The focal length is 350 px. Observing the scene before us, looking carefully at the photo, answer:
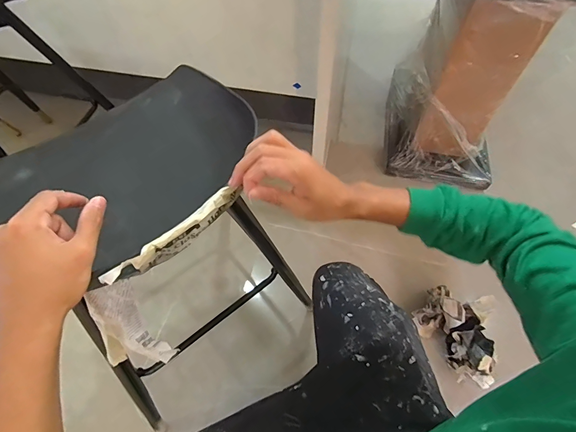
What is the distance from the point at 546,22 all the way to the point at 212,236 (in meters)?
1.06

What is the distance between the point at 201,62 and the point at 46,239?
101.2 centimetres

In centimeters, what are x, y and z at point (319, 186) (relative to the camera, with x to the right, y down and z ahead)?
(3.6, -3.4, 39.6)

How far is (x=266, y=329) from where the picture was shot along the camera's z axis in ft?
3.28

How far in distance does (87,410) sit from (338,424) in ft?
2.03

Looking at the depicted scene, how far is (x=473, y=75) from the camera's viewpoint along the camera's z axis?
1.00m

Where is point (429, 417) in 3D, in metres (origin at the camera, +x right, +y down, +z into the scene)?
(0.233, 0.332, 0.561)

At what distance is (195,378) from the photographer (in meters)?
0.93

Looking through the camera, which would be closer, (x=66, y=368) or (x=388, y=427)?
(x=388, y=427)

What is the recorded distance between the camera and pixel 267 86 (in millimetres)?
1144

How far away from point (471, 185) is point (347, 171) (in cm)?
47.0

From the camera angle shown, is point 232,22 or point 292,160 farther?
point 232,22

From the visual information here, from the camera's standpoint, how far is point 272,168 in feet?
1.22

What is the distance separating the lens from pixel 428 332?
974 mm

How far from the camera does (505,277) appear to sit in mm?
411

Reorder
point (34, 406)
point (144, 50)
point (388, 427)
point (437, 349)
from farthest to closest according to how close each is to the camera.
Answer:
point (144, 50) → point (437, 349) → point (388, 427) → point (34, 406)

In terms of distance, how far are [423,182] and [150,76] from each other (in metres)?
1.05

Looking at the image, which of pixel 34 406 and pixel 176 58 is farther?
pixel 176 58

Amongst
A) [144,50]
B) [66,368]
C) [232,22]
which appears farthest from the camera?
[144,50]

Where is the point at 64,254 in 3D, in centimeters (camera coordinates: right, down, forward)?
(-20.5, 3.5, 32.5)

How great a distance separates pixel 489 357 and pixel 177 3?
53.65 inches

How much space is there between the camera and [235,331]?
3.249ft

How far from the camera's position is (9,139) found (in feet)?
4.65
